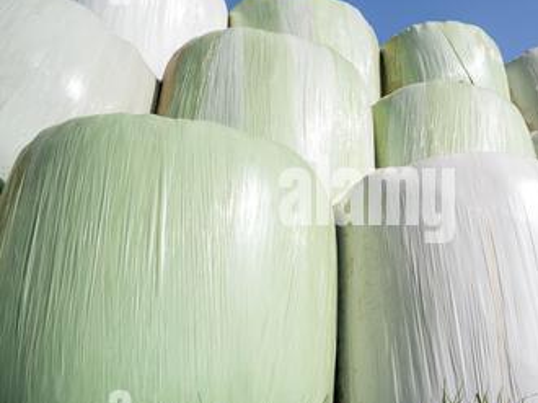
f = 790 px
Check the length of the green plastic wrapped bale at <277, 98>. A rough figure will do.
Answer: 4 ft
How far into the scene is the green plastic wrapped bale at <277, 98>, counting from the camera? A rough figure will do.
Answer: 15 ft
